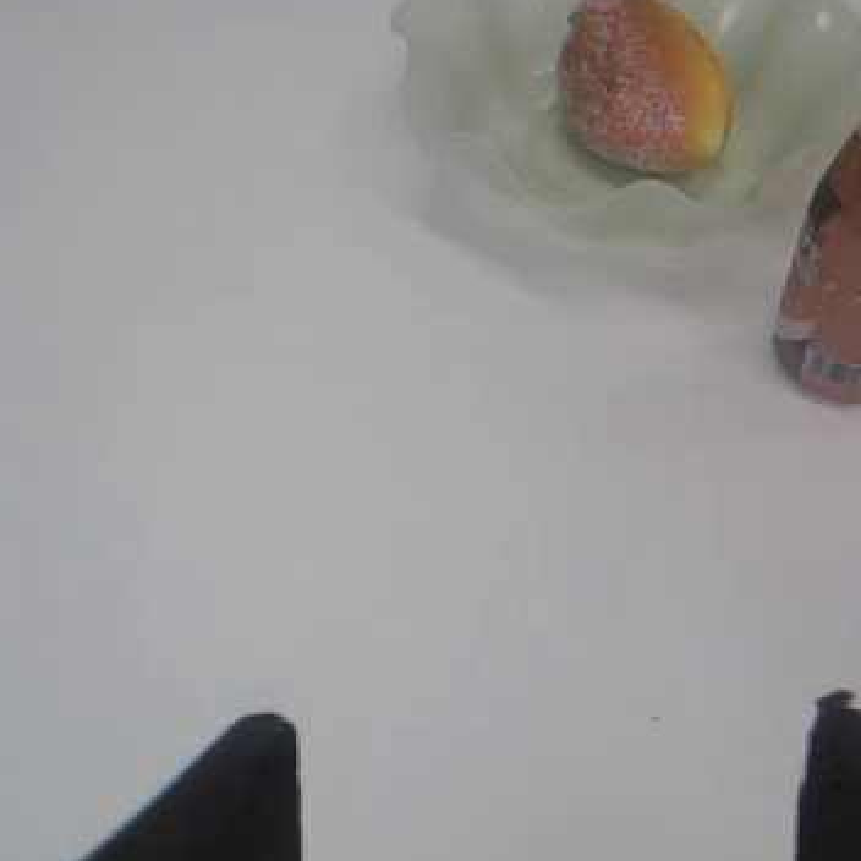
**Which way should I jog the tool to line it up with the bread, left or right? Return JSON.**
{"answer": "right"}

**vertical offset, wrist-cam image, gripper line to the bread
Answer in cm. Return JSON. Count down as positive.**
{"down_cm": -4.8}

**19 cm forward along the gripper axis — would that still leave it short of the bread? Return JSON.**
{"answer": true}

